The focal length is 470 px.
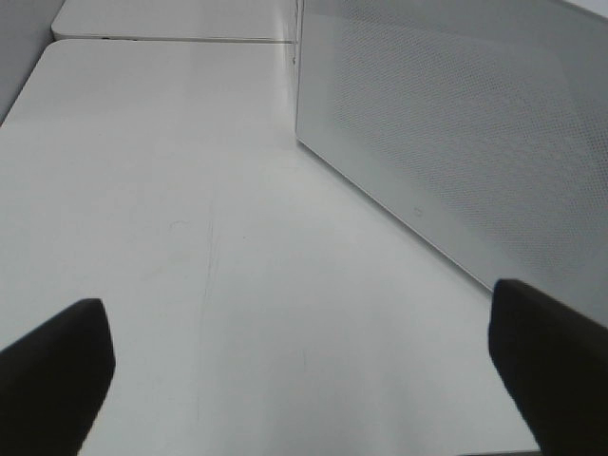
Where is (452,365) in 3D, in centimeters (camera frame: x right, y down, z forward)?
(12.2, 12.8, 38.2)

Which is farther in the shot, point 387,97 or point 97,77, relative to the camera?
point 97,77

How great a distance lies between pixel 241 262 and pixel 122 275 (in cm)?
10.7

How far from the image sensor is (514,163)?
339mm

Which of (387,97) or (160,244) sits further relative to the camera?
(160,244)

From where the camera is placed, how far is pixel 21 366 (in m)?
0.087

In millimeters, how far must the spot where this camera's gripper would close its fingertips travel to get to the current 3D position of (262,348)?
278

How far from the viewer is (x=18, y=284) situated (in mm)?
413

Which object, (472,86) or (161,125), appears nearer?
(472,86)

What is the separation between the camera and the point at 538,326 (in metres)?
0.100

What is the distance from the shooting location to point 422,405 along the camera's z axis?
1.181ft

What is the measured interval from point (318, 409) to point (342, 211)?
202mm

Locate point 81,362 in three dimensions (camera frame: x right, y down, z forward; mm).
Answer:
(-49, 35, 105)

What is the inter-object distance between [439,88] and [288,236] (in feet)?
0.648

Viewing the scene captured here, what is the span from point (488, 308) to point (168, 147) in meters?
0.377

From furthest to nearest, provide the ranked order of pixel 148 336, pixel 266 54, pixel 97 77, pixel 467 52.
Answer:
1. pixel 266 54
2. pixel 97 77
3. pixel 148 336
4. pixel 467 52

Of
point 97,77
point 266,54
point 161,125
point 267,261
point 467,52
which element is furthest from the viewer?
point 266,54

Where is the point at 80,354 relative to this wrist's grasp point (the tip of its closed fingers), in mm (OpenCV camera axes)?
(-49, 1, -16)

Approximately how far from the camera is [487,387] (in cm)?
37.2

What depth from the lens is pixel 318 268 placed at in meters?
0.439

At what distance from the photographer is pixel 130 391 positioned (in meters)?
0.356

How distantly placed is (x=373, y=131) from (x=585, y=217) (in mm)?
188

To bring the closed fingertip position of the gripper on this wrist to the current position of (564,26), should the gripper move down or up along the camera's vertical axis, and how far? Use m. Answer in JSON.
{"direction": "up", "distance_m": 0.136}

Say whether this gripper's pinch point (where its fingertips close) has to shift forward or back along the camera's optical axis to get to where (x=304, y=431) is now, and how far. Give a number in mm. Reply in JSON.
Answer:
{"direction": "forward", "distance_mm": 222}

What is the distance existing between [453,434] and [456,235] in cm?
16.2

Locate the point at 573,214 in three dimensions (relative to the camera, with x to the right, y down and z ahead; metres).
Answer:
(0.184, 0.005, 0.322)

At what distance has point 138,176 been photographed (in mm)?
507
